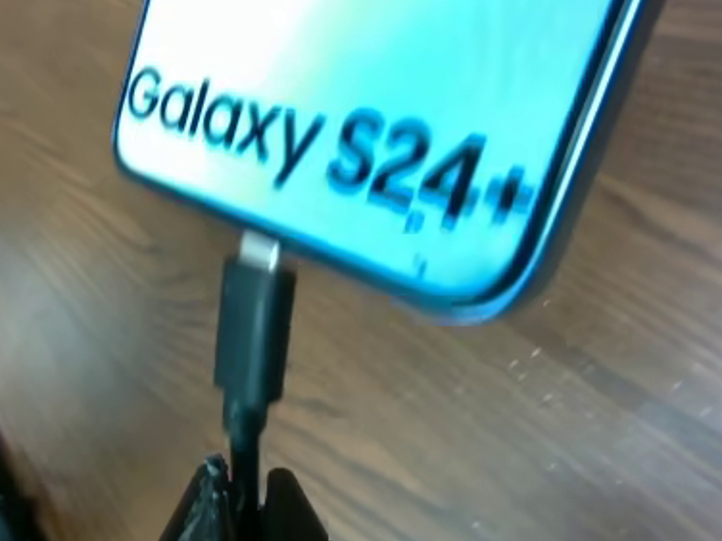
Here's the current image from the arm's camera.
Which of the spot at pixel (655,518) or the spot at pixel (540,173) is the shorter distance from the camera?
Answer:
The spot at pixel (540,173)
If you measured straight from the spot at pixel (680,449) to the spot at pixel (77,215) with a ruler, what would you get? I need it in m.
Answer:
About 0.420 m
Given the spot at pixel (559,359) and the spot at pixel (77,215), return the one farther from the camera.
Answer:
The spot at pixel (77,215)
Depth reading at the spot at pixel (73,135)? I need it in m.
Answer:
About 0.501 m
what is distance of the spot at pixel (680,449) to the camera
I need it in m.
Answer:
About 0.262 m
